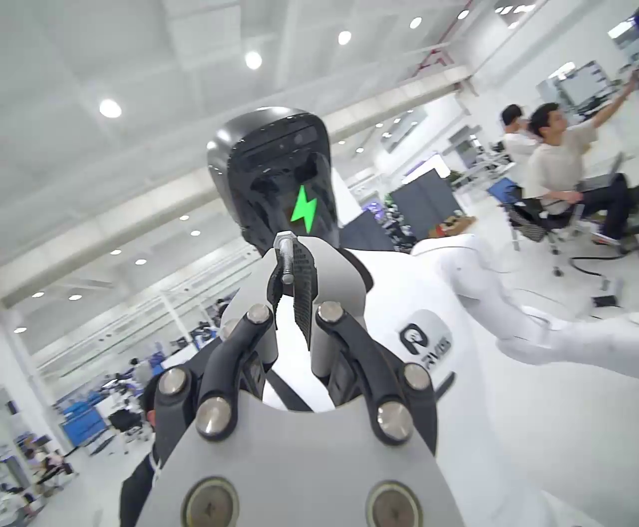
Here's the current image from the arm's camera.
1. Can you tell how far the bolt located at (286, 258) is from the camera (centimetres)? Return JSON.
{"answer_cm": 12.9}
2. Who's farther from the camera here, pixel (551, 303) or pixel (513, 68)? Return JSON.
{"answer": "pixel (513, 68)"}
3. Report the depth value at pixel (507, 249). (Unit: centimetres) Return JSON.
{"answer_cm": 273.3}
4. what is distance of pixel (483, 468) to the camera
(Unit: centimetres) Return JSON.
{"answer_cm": 28.8}
